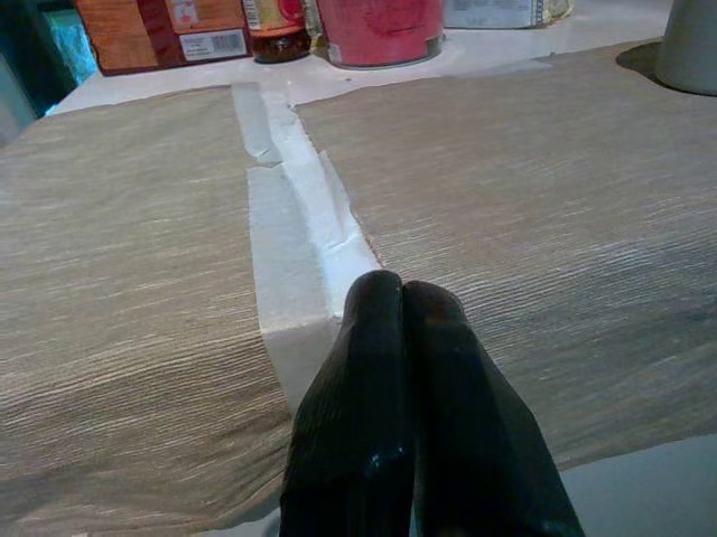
(1) Could you estimate how far the point at (524, 145) is from the camera in mm?
Solution: 231 mm
(2) Given the point at (28, 492) and the point at (204, 176), return the one closer to the camera.
Solution: the point at (28, 492)
(3) Does the point at (220, 244) fall at a range of less than 400 mm from the camera? Write 1 for yes and 0 for no.
Solution: 1
(4) Could you work out the distance between the point at (524, 145) and the point at (616, 433) in mm?
Solution: 158 mm
(5) Which lies at a shorter distance from the camera: the point at (531, 31) or the point at (287, 160)?
Solution: the point at (287, 160)
